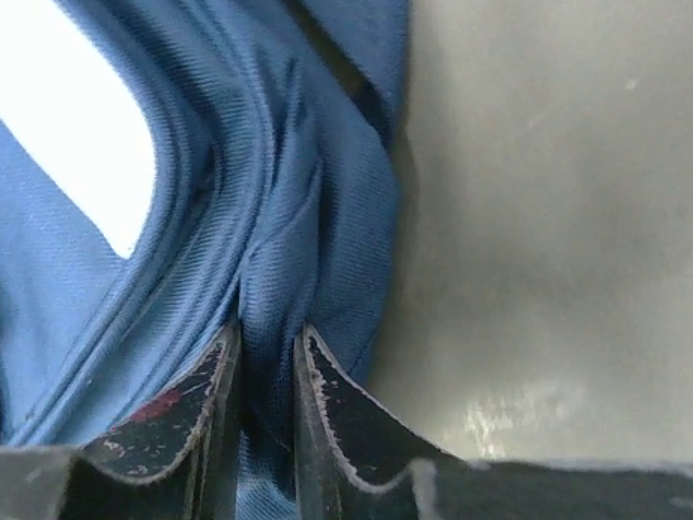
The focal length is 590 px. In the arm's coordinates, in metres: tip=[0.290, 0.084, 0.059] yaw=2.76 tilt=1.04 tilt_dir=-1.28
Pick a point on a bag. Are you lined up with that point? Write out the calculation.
Bag: at (95, 152)
Where the gripper would land if lowered vertically: (381, 308)
Error right in the image ~ -0.025 m
Error up in the image ~ 0.045 m
Image right, in the arm's axes = (cos(yaw), sin(yaw)) = (cos(2.76), sin(2.76)) = (-0.928, 0.372)
Image up, in the arm's axes = (-sin(yaw), cos(yaw)) = (-0.372, -0.928)
Move = error right * image right + error up * image up = -0.025 * (-0.928, 0.372) + 0.045 * (-0.372, -0.928) = (0.006, -0.051) m
Target = tip + move = (0.290, 0.084) + (0.006, -0.051) = (0.296, 0.033) m
Distance to move = sqrt(0.006**2 + (-0.051)**2) = 0.051 m
Lined up (within 0.02 m)? 0.051 >= 0.02, so no
